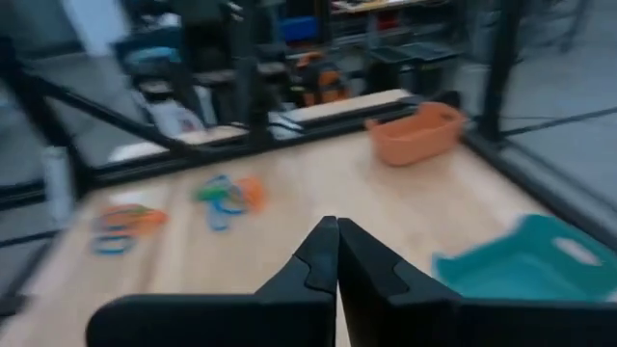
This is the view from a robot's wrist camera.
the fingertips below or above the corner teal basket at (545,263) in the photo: above
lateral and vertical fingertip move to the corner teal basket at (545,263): 25.0 centimeters to the right, 15.8 centimeters down
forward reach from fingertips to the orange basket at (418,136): 40.8 centimeters
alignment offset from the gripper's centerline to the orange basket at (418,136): 16.7 centimeters to the right, 6.6 centimeters down
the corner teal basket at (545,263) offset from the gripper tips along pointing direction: 19.1 centimeters
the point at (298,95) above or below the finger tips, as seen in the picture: above
